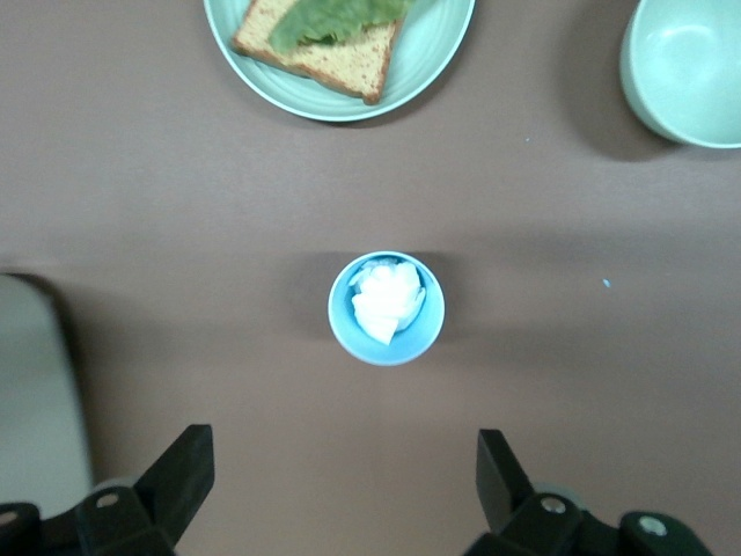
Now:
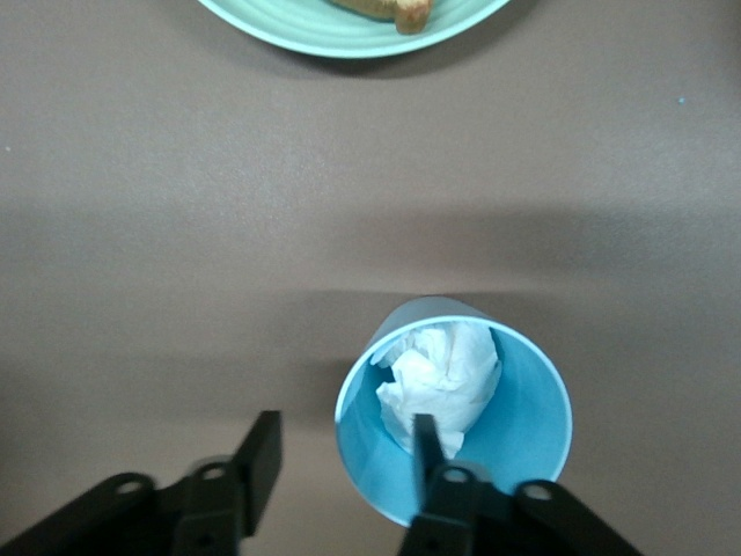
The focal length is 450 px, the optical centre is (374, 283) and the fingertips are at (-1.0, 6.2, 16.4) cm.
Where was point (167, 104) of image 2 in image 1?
[233, 144]
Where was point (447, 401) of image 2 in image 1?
[391, 307]
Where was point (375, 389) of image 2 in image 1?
[351, 298]
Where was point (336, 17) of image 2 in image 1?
[330, 95]
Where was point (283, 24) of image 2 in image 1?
[300, 100]
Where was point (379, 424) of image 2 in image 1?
[354, 321]
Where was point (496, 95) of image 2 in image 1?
[423, 137]
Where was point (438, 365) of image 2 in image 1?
[385, 284]
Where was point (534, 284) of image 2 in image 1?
[449, 246]
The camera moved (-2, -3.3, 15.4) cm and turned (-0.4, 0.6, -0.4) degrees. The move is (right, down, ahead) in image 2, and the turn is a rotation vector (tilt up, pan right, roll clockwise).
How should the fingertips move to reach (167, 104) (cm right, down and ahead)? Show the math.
In image 1: (233, 144)
Lens distortion: small
With the camera's turn undone = (233, 144) rotated by (0.4, -0.6, 0.4) degrees = (228, 139)
Disparity in x = 228 - 167 = 61 px
Pixels from centre = 228 - 374 = -146 px
Depth = (focal length · move right - pixels from centre · move ahead) / disparity = (450 · (-2) - (-146) · 15.4) / 61 = (-900 - (-2248.4)) / 61 = 1348.4 / 61 = 22.1 cm
Right of the camera = (x - centre x) · depth / focal length = (167 - 374) · 22.1 / 450 = -10.2 cm
Down from the camera = (y - centre y) · depth / focal length = (104 - 283) · 22.1 / 450 = -8.8 cm
Offset = (right, down, depth) - fingertips = (-10.2, -8.8, 22.1) - (-1.0, 6.2, 16.4) = (-9.2, -15.0, 5.7) cm
Would closing now pinch that exact spot? no
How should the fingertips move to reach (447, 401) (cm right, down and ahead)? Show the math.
In image 1: (391, 307)
Lens distortion: small
With the camera's turn undone = (391, 307) rotated by (0.4, -0.6, 0.4) degrees = (386, 304)
Disparity in y = 304 - 401 = -97 px
Pixels from centre = 304 - 283 = 21 px
Depth = (focal length · move down - pixels from centre · move ahead) / disparity = (450 · (-3.3) - 21 · 15.4) / (-97) = (-1485 - 323.4) / (-97) = -1808.4 / (-97) = 18.6 cm
Right of the camera = (x - centre x) · depth / focal length = (447 - 374) · 18.6 / 450 = 3.0 cm
Down from the camera = (y - centre y) · depth / focal length = (401 - 283) · 18.6 / 450 = 4.9 cm
Offset = (right, down, depth) - fingertips = (3.0, 4.9, 18.6) - (-1.0, 6.2, 16.4) = (4.0, -1.3, 2.2) cm
Would closing now pinch that exact spot? no
